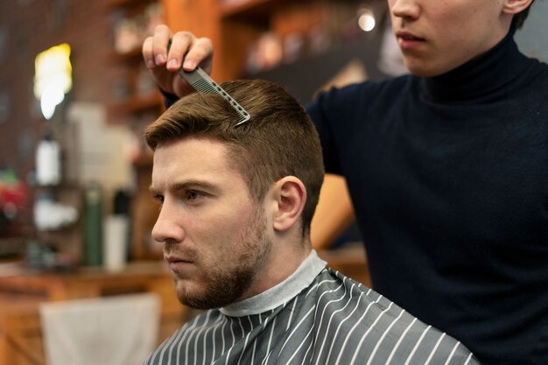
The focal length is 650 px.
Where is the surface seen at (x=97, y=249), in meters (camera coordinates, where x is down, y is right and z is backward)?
(0.36, -0.94, -3.49)

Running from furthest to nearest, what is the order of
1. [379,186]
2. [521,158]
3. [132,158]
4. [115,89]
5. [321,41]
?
[115,89] > [132,158] > [321,41] > [379,186] > [521,158]

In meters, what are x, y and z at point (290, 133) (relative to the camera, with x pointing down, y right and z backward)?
(-0.10, 0.03, -1.34)

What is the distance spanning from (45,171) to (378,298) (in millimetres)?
2859

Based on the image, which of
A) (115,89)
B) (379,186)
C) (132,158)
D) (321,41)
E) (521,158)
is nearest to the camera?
(521,158)

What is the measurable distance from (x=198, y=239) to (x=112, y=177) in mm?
2733

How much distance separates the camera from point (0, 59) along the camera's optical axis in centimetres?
916

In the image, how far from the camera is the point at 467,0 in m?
1.28

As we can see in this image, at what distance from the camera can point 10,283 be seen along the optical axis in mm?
3424

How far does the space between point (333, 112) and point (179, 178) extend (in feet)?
2.00

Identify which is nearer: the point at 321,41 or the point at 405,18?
the point at 405,18

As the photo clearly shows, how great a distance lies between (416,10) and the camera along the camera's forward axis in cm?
132

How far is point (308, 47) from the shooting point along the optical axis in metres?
4.15

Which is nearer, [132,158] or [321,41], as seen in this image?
[321,41]

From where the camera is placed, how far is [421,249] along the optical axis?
1.46 metres

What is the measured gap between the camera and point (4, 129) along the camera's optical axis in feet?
29.8

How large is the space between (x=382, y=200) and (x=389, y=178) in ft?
0.17

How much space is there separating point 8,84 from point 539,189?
893cm

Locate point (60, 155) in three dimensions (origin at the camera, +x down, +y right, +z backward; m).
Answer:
(-0.16, -1.22, -3.74)

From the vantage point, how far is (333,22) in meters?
4.07

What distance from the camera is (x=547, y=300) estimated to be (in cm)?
129

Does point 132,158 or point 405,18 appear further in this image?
point 132,158

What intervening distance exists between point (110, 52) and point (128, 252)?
3592mm
